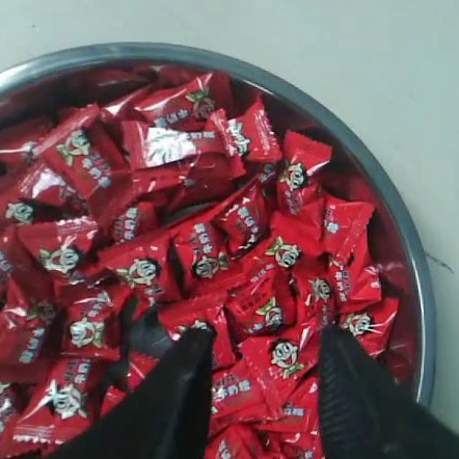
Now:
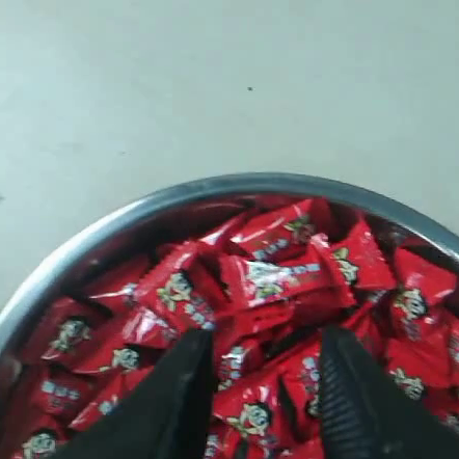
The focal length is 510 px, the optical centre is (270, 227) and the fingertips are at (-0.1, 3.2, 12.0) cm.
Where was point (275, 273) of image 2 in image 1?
[173, 137]
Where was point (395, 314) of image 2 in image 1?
[280, 189]
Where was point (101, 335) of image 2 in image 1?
out of view
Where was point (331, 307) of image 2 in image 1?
[223, 175]
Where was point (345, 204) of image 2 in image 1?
[246, 81]
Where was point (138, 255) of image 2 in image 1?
[40, 117]
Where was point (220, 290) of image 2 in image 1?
[120, 153]
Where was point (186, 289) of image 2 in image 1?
[85, 145]
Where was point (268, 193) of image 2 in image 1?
[174, 64]
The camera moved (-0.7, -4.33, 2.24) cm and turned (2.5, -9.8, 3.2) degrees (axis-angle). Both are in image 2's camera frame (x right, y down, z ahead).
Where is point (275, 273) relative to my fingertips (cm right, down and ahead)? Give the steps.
Same point in image 1: (173, 137)
Lens distortion: small
Corrected for the turn = (173, 137) rotated by (-2.5, 9.8, -3.2) degrees = (258, 164)
Shift in y = 164 − 273 = -109 px
Pixels from centre = 164 − 227 = -63 px
Depth = (focal length × move down − pixels from centre × move ahead) / shift = (510 × (-4.33) − (-63) × 2.24) / (-109) = (-2208.3 − (-141.12)) / (-109) = -2067.18 / (-109) = 19.0 cm
Right of the camera = (x − centre x) × depth / focal length = (275 − 270) × 19.0 / 510 = 0.2 cm
Down from the camera = (y − centre y) × depth / focal length = (273 − 227) × 19.0 / 510 = 1.7 cm
From the fingertips = (right, down, depth) − fingertips = (0.2, 1.7, 19.0) − (-0.1, 3.2, 12.0) = (0.3, -1.5, 7.0) cm
Between the fingers? no
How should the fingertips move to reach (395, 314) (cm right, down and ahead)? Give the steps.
Same point in image 1: (280, 189)
Lens distortion: small
Corrected for the turn = (280, 189) rotated by (-2.5, 9.8, -3.2) degrees = (367, 208)
Shift in y = 208 − 314 = -106 px
Pixels from centre = 208 − 227 = -19 px
Depth = (focal length × move down − pixels from centre × move ahead) / shift = (510 × (-4.33) − (-19) × 2.24) / (-106) = (-2208.3 − (-42.56)) / (-106) = -2165.74 / (-106) = 20.4 cm
Right of the camera = (x − centre x) × depth / focal length = (395 − 270) × 20.4 / 510 = 5.0 cm
Down from the camera = (y − centre y) × depth / focal length = (314 − 227) × 20.4 / 510 = 3.5 cm
From the fingertips = (right, down, depth) − fingertips = (5.0, 3.5, 20.4) − (-0.1, 3.2, 12.0) = (5.1, 0.3, 8.4) cm
Between the fingers? no
